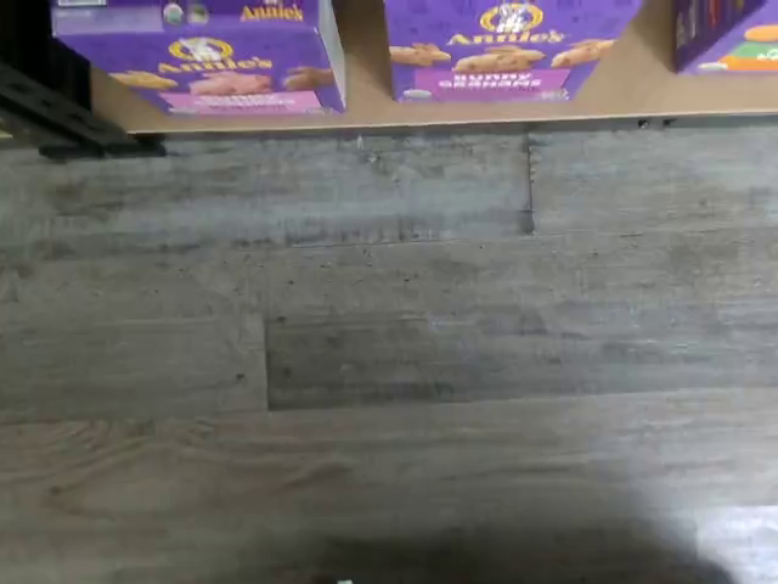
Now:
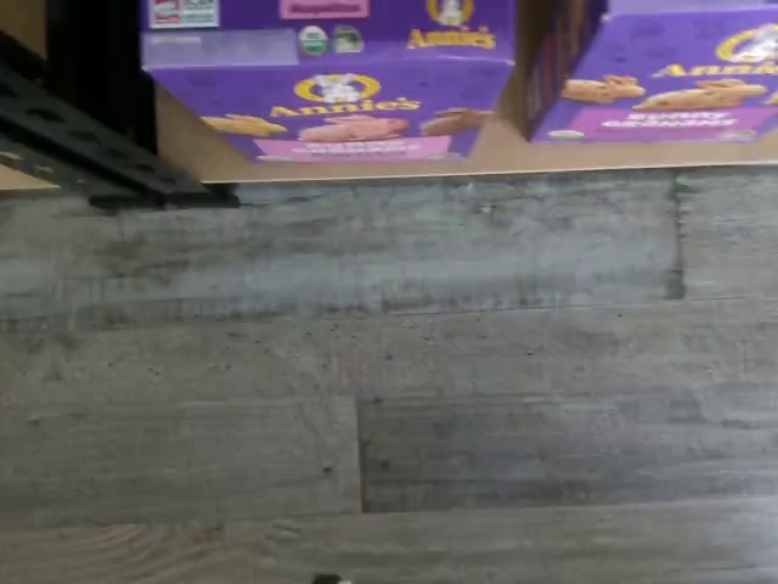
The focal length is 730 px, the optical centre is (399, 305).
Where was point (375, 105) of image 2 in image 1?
[236, 63]
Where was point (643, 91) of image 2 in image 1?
[449, 56]
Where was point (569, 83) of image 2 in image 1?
[390, 49]
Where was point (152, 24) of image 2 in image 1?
[58, 3]
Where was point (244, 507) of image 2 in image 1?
[171, 406]
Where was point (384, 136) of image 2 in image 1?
[259, 91]
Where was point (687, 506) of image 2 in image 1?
[532, 403]
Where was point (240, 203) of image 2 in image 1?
[166, 153]
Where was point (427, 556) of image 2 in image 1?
[322, 445]
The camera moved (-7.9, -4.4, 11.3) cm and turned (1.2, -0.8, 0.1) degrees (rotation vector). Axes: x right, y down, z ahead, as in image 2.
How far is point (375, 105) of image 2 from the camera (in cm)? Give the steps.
In image 1: (236, 63)
Lens distortion: small
Corrected for the turn = (236, 63) rotated by (-1.2, 0.8, -0.1) degrees = (247, 81)
Shift in x = 247 - 375 = -128 px
Pixels from centre = 247 - 399 = -152 px
Depth = (focal length · move right - pixels from centre · move ahead) / shift = (730 · (-7.9) - (-152) · 11.3) / (-128) = (-5767 - (-1717.6)) / (-128) = -4049.4 / (-128) = 31.6 cm
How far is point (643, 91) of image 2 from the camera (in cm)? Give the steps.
In image 1: (449, 56)
Lens distortion: small
Corrected for the turn = (449, 56) rotated by (-1.2, 0.8, -0.1) degrees = (458, 73)
Shift in x = 458 - 643 = -185 px
Pixels from centre = 458 - 399 = 59 px
Depth = (focal length · move right - pixels from centre · move ahead) / shift = (730 · (-7.9) - 59 · 11.3) / (-185) = (-5767 - 666.7) / (-185) = -6433.7 / (-185) = 34.8 cm
